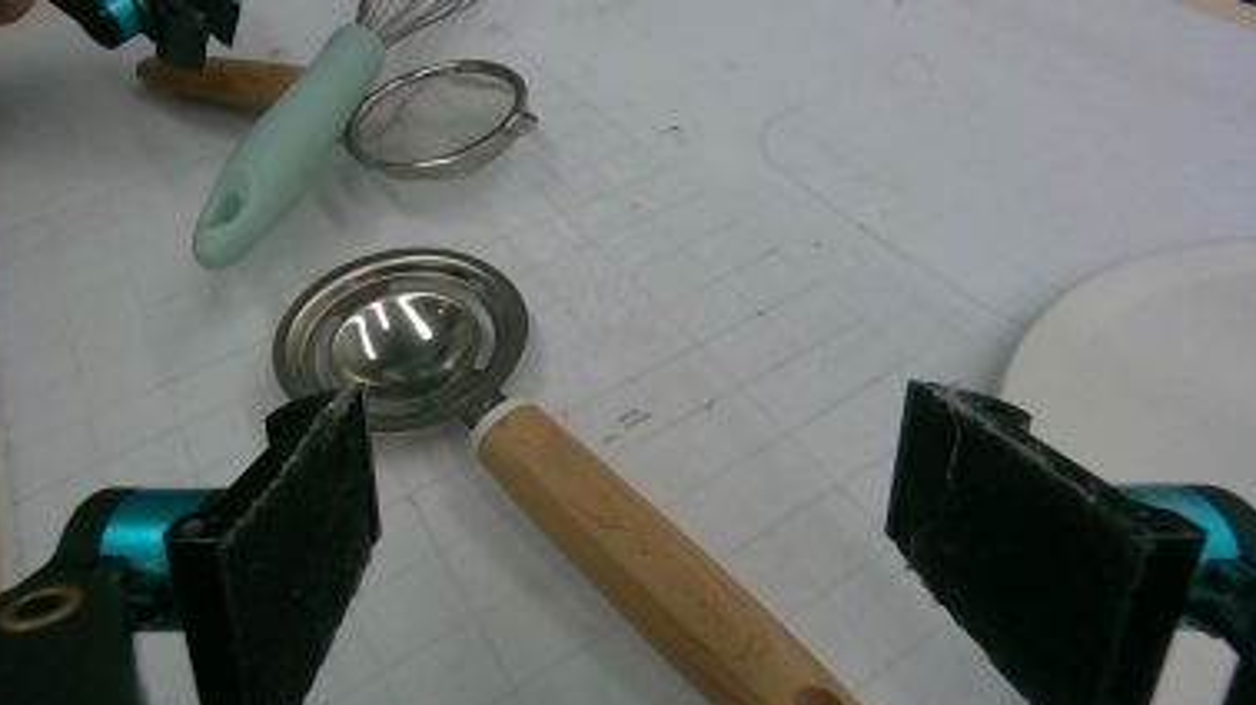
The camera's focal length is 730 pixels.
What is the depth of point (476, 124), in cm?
30.2
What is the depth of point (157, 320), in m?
0.241
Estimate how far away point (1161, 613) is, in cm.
6.4
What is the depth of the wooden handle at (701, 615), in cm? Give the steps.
Physical span ~ 2.1 cm
Opposite edges: (665, 652), (735, 582)
Span in pixels = sqrt((735 - 665)**2 + (652 - 582)**2) = 99 px
Distance from the camera = focal length * physical span / span in pixels = 730 * 2.1 / 99 = 15.5 cm
